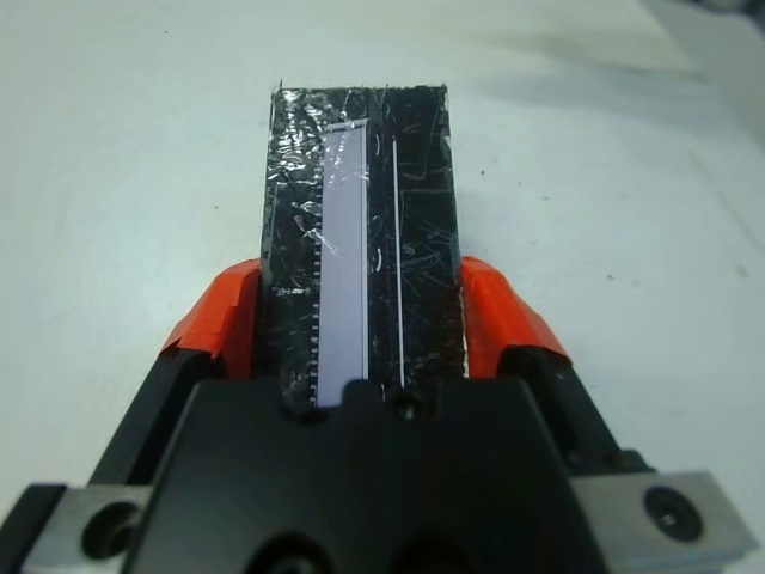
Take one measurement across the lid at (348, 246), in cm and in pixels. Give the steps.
Real size: about 6.4 cm
Edge pixels: (261, 248), (457, 244)
Size in pixels = sqrt((457 - 261)^2 + (248 - 244)^2) = 196 px
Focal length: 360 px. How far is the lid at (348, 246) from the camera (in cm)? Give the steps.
Depth = focal length * real size / size in pixels = 360 * 6.4 / 196 = 11.8 cm
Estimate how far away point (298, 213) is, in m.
0.120
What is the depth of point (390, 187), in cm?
12.1
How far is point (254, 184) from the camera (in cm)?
19.4
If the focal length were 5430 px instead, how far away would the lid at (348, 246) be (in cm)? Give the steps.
Depth = focal length * real size / size in pixels = 5430 * 6.4 / 196 = 177.3 cm
